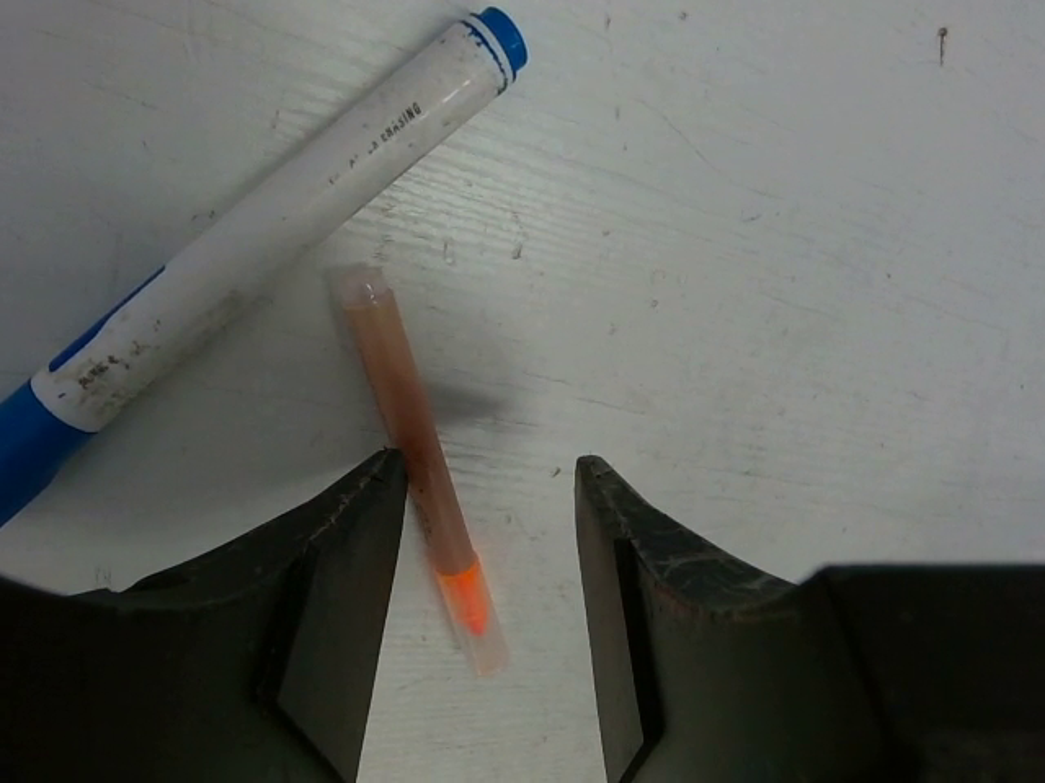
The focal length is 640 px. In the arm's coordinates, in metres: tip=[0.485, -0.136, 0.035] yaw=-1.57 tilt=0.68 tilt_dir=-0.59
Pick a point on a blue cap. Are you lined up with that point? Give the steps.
Blue cap: pixel (36, 442)
Where the gripper would land if lowered straight down: (460, 440)
Offset right in the image ≈ -0.087 m
Offset up in the image ≈ 0.019 m
Image right, in the arm's axes = (cos(yaw), sin(yaw)) = (cos(-1.57), sin(-1.57)) = (0.001, -1.000)
Image up, in the arm's axes = (-sin(yaw), cos(yaw)) = (1.000, 0.001)
Move = offset right * image right + offset up * image up = -0.087 * (0.001, -1.000) + 0.019 * (1.000, 0.001) = (0.019, 0.087) m
New position = tip + move = (0.485, -0.136) + (0.019, 0.087) = (0.504, -0.049) m
Length of the move = sqrt(0.019^2 + 0.087^2) = 0.089 m
Lined up (within 0.02 m)? 0.089 >= 0.02, so no
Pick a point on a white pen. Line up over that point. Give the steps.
White pen: pixel (270, 203)
Where the gripper would land if lowered straight down: (460, 440)
Offset right in the image ≈ -0.041 m
Offset up in the image ≈ 0.061 m
Image right, in the arm's axes = (cos(yaw), sin(yaw)) = (cos(-1.57), sin(-1.57)) = (0.001, -1.000)
Image up, in the arm's axes = (-sin(yaw), cos(yaw)) = (1.000, 0.001)
Move = offset right * image right + offset up * image up = -0.041 * (0.001, -1.000) + 0.061 * (1.000, 0.001) = (0.061, 0.041) m
New position = tip + move = (0.485, -0.136) + (0.061, 0.041) = (0.546, -0.095) m
Length of the move = sqrt(0.061^2 + 0.041^2) = 0.073 m
Already lined up (within 0.02 m)? 0.073 >= 0.02, so no
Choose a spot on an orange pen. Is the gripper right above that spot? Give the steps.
Orange pen: pixel (405, 437)
Where the gripper would land if lowered straight down: (460, 440)
Offset right in the image ≈ -0.015 m
Offset up in the image ≈ 0.004 m
Image right, in the arm's axes = (cos(yaw), sin(yaw)) = (cos(-1.57), sin(-1.57)) = (0.001, -1.000)
Image up, in the arm's axes = (-sin(yaw), cos(yaw)) = (1.000, 0.001)
Move = offset right * image right + offset up * image up = -0.015 * (0.001, -1.000) + 0.004 * (1.000, 0.001) = (0.004, 0.015) m
New position = tip + move = (0.485, -0.136) + (0.004, 0.015) = (0.489, -0.121) m
Length of the move = sqrt(0.004^2 + 0.015^2) = 0.016 m
Lined up (within 0.02 m)? 0.016 < 0.02, so yes
